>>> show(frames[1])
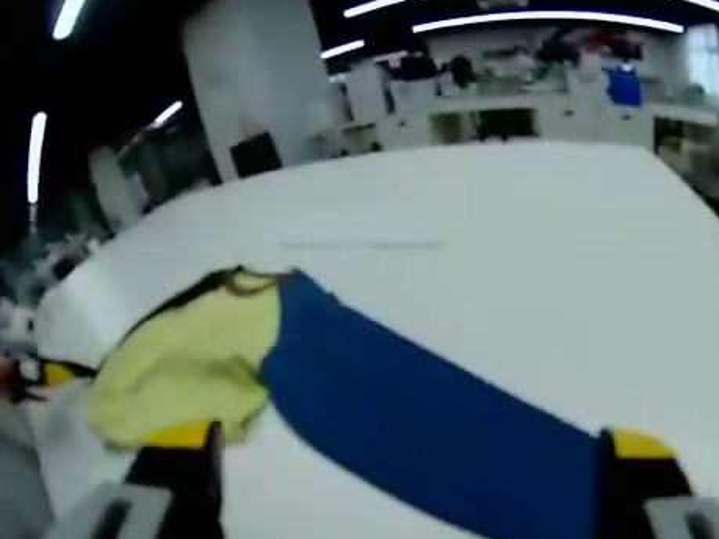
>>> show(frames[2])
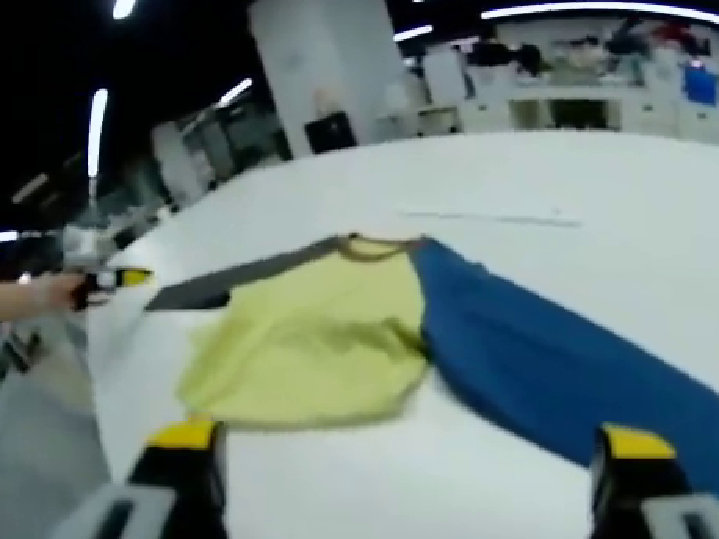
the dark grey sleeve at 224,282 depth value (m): 0.54
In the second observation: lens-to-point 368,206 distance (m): 0.64
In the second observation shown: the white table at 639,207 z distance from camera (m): 0.34
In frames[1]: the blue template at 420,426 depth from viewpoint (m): 0.21
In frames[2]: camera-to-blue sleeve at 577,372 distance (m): 0.19
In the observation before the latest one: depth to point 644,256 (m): 0.28
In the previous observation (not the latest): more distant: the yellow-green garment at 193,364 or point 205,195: point 205,195
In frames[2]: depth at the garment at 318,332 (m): 0.31
